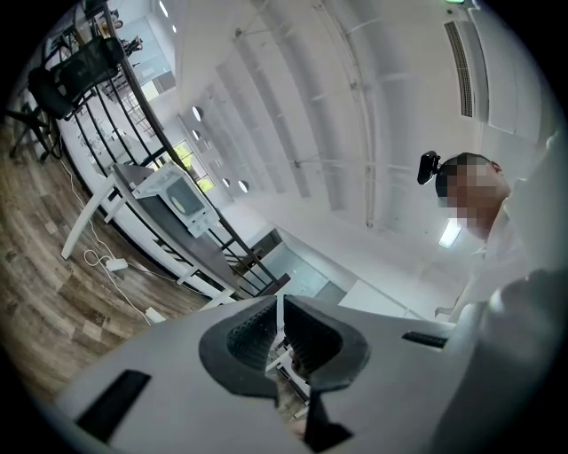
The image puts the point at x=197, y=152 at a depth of 6.08 m.
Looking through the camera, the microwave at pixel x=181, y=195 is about 0.82 m away.
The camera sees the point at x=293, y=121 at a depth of 2.92 m.
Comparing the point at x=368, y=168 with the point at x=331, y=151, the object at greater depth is the point at x=331, y=151.
